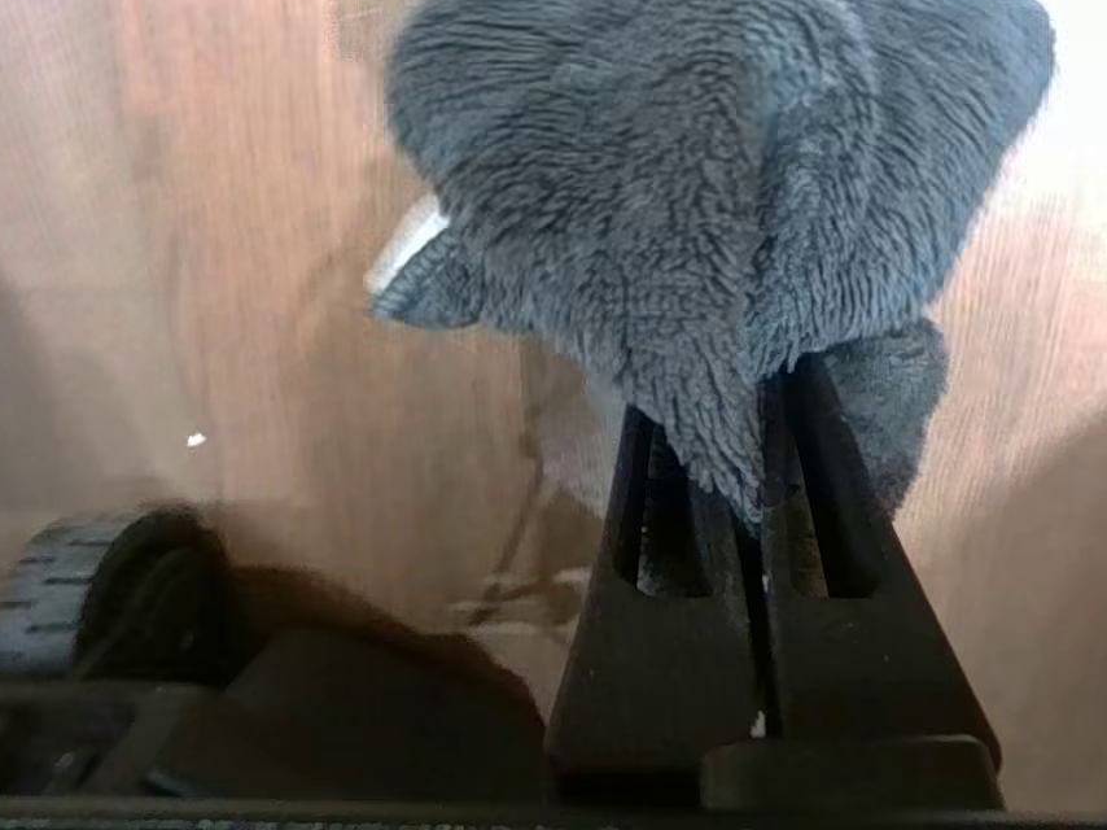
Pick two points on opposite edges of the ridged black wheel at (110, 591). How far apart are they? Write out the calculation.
Physical size: about 14.1 cm
Edges: (3, 589), (233, 595)
Size in pixels = sqrt((233 - 3)^2 + (595 - 589)^2) = 230 px
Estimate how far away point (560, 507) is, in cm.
55.0
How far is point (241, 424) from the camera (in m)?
0.52
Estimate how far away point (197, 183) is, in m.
0.46
